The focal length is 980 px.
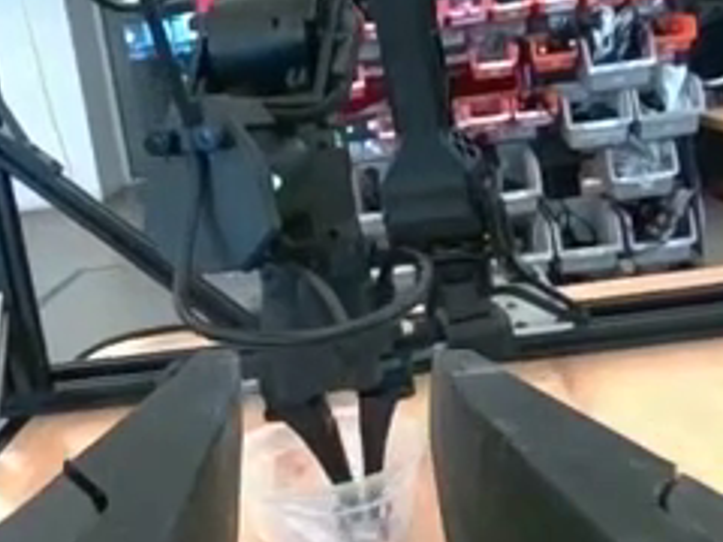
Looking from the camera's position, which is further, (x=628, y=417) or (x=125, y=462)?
(x=628, y=417)

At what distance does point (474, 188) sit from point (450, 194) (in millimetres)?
18

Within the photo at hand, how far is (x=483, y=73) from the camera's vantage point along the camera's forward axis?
226.4 cm

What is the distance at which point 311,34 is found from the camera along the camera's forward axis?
465 mm

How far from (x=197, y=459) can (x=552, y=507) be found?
0.027 m

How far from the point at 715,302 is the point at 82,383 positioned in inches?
20.04

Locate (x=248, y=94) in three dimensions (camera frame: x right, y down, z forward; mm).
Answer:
(-57, -87, 475)

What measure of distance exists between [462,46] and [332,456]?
73.75 inches

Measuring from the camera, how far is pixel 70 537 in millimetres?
63

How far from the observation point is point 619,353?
75.4 centimetres

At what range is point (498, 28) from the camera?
7.353 feet

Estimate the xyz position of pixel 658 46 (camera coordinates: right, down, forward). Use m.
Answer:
(0.629, -0.486, 2.165)

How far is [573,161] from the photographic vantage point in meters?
2.258

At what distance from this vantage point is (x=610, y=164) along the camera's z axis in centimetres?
221.3

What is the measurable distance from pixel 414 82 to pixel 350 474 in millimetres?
313

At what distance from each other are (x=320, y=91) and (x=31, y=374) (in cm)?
44.0

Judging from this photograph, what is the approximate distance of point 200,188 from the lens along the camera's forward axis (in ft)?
1.356

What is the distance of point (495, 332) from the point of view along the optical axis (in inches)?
29.41

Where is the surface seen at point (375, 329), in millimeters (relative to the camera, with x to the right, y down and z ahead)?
(5, 26, 452)
